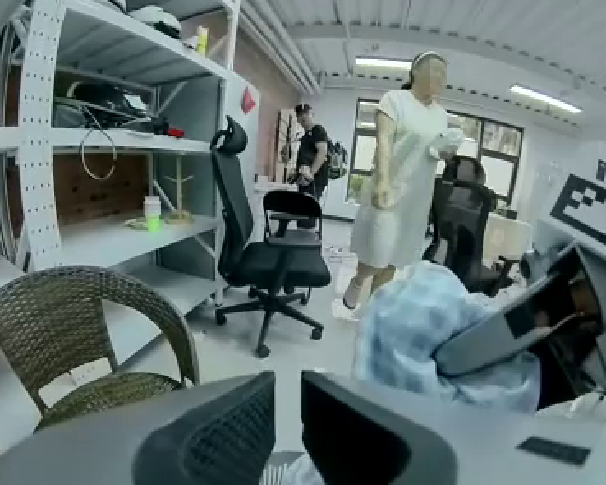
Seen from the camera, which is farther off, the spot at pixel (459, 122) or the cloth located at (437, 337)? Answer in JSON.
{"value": "spot at pixel (459, 122)"}
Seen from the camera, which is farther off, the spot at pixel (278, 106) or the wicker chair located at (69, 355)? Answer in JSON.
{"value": "spot at pixel (278, 106)"}
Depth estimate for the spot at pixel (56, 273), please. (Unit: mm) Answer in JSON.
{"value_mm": 441}
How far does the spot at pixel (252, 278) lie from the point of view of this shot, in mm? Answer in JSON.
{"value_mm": 1169}
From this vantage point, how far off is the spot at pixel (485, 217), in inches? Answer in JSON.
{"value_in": 47.3}
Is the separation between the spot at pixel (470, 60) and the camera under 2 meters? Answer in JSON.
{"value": false}
